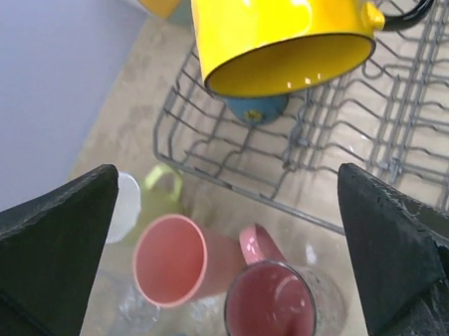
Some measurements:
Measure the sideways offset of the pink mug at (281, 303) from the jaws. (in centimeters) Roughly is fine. Right 5 cm.
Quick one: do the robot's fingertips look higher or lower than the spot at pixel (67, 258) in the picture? Higher.
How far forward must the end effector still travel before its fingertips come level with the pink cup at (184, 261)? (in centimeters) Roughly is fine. 9 cm.
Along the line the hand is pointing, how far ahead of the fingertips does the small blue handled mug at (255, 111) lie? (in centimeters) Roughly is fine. 26 cm.
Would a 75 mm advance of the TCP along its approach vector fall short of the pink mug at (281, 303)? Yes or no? No.
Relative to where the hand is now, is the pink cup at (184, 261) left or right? Left.
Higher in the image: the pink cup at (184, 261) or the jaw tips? The jaw tips.
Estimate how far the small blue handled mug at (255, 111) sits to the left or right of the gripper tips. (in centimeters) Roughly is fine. Right 2 cm.
